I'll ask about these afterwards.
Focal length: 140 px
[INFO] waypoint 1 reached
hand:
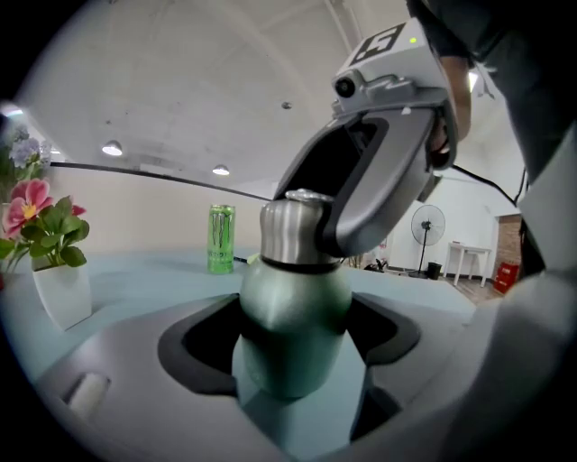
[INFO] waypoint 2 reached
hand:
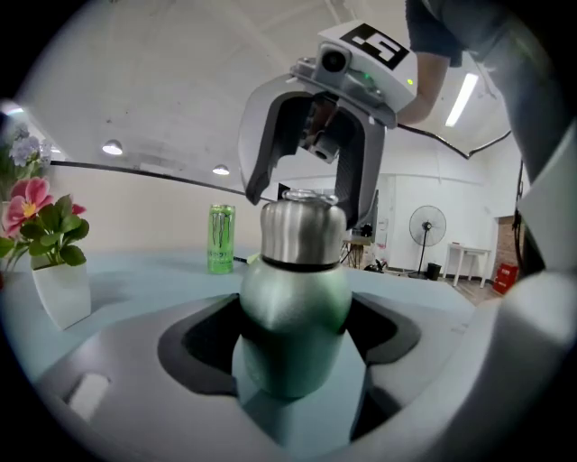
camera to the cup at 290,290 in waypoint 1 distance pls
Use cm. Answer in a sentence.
The z-distance from the camera to the cup at 290,290 in waypoint 1 is 7.4 centimetres.

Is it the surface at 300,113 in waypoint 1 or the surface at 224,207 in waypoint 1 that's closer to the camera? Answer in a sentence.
Between the surface at 300,113 in waypoint 1 and the surface at 224,207 in waypoint 1, the one closer to the camera is the surface at 224,207 in waypoint 1.

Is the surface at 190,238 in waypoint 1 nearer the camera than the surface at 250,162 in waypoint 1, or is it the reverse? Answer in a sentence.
In the comparison between the surface at 190,238 in waypoint 1 and the surface at 250,162 in waypoint 1, the closer to the camera is the surface at 190,238 in waypoint 1.

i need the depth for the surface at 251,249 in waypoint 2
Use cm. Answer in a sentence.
The surface at 251,249 in waypoint 2 is at a depth of 54.6 centimetres.

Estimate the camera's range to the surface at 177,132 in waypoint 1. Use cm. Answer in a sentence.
The surface at 177,132 in waypoint 1 lies at roughly 288.7 centimetres from the camera.

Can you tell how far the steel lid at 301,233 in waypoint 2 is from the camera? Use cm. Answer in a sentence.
The estimated depth of the steel lid at 301,233 in waypoint 2 from the camera is 7.6 centimetres.

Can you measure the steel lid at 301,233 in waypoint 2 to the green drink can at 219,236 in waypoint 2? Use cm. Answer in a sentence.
The direct distance between the steel lid at 301,233 in waypoint 2 and the green drink can at 219,236 in waypoint 2 works out to 22.7 centimetres.

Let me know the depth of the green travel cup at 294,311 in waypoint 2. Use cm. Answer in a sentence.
The camera sees the green travel cup at 294,311 in waypoint 2 at a depth of 7.2 centimetres.

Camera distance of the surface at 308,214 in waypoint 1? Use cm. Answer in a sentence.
The surface at 308,214 in waypoint 1 sits 7.5 centimetres from the camera.

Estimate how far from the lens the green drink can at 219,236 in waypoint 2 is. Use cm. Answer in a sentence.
From where the picture was taken, the green drink can at 219,236 in waypoint 2 is about 25.0 centimetres away.

